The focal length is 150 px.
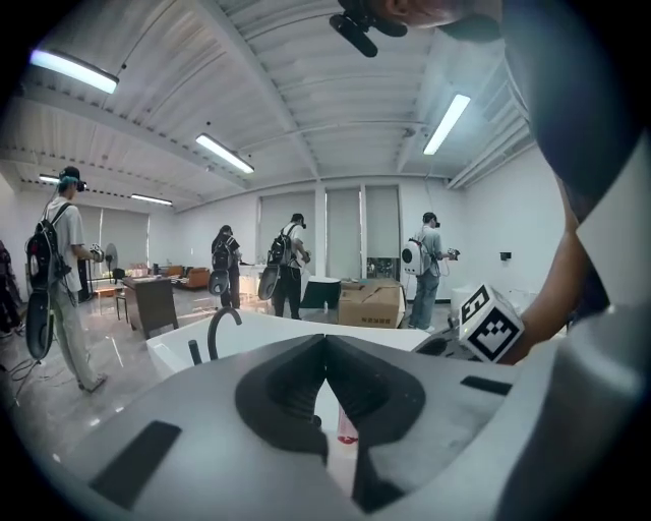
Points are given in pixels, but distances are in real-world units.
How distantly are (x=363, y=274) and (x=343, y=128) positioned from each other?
2967 millimetres

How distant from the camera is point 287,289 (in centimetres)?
205.4

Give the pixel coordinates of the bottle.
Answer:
[347,427]

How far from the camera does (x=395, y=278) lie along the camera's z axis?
11.385ft

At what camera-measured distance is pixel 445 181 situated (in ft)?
9.418

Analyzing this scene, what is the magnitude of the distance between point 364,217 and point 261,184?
9.211ft

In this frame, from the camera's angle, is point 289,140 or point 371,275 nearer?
point 289,140

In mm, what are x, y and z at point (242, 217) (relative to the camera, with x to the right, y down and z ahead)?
(-2356, -1264, 4043)

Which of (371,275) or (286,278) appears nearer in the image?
(286,278)

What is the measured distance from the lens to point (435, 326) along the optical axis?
209.3 cm

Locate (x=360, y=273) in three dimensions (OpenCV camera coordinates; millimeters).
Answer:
(867, 293, 3640)

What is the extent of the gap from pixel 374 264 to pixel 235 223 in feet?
13.221

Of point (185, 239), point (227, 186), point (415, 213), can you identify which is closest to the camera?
point (415, 213)

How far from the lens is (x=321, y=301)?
111.72 inches

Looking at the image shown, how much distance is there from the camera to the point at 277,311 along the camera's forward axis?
2.072 m

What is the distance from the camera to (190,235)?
4528mm

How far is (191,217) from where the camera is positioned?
14.745 ft

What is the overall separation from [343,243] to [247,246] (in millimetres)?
2618
